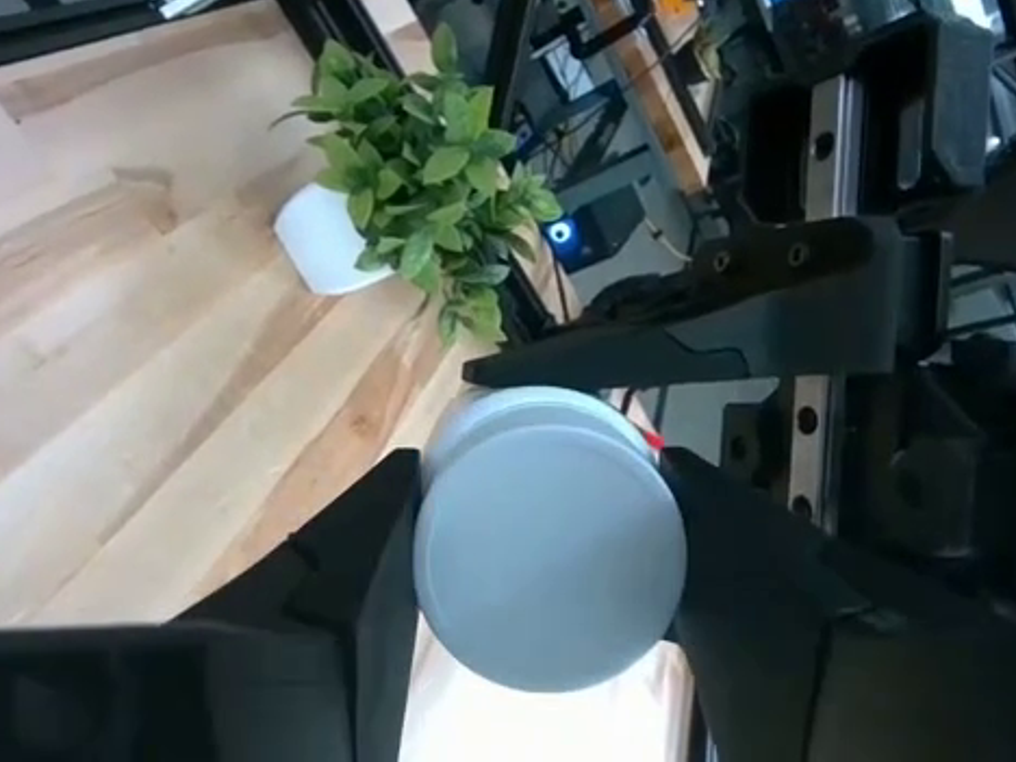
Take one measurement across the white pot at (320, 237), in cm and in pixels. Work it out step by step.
Real span ≈ 6.4 cm
Opposite edges: (297, 193), (356, 289)
Span in pixels = √((356 − 297)² + (289 − 193)²) = 113 px
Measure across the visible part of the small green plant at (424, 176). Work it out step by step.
Real span ≈ 15.6 cm
Opposite edges: (353, 53), (499, 304)
Span in pixels = √((499 − 353)² + (304 − 53)²) = 290 px
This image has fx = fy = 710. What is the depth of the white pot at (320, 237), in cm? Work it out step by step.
Distance = focal length × real span / span in pixels = 710 × 6.4 / 113 = 40.2 cm
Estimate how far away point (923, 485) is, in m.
0.14
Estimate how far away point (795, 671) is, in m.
0.07
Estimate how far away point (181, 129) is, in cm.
38.7
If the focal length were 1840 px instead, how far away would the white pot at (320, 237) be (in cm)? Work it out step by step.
Distance = focal length × real span / span in pixels = 1840 × 6.4 / 113 = 104.2 cm
